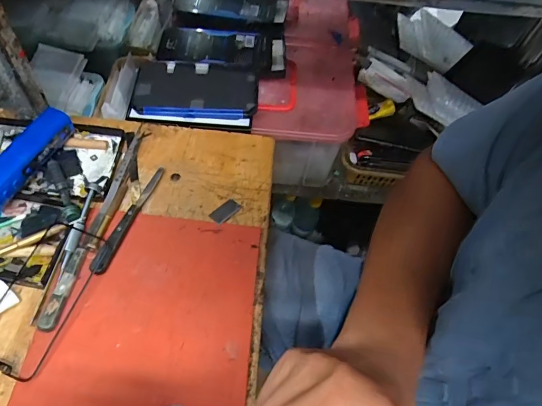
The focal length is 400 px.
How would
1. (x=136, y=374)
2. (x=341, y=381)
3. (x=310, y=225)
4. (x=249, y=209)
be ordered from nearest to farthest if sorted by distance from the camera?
1. (x=341, y=381)
2. (x=136, y=374)
3. (x=249, y=209)
4. (x=310, y=225)

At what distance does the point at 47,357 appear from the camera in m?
0.35

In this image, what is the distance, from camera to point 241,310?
395 mm

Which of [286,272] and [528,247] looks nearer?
[528,247]

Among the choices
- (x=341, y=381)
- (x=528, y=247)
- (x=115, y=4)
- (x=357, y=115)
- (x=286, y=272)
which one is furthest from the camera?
(x=115, y=4)

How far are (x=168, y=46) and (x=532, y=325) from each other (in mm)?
559

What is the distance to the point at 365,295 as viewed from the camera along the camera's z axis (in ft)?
1.06

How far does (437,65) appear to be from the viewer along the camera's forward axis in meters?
0.73

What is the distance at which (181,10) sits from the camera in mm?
648

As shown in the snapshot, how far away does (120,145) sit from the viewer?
48.8 cm

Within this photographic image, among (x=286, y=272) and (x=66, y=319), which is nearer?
(x=66, y=319)

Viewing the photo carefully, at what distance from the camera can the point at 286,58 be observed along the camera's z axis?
0.64 m

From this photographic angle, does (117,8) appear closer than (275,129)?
No

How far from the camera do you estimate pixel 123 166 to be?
46.2 centimetres

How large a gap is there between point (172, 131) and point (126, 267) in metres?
0.20

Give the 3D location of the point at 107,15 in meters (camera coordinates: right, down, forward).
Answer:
(-0.317, -0.365, 0.750)

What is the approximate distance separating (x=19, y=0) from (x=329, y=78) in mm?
559

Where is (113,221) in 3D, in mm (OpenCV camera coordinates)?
(-175, 21, 429)

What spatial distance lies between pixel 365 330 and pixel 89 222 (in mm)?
309

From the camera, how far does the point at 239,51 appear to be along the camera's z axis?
2.037ft

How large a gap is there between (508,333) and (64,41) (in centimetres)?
75.9

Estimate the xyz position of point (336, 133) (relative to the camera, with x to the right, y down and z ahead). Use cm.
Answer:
(9.1, -9.8, 57.3)

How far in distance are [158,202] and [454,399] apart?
0.34 meters
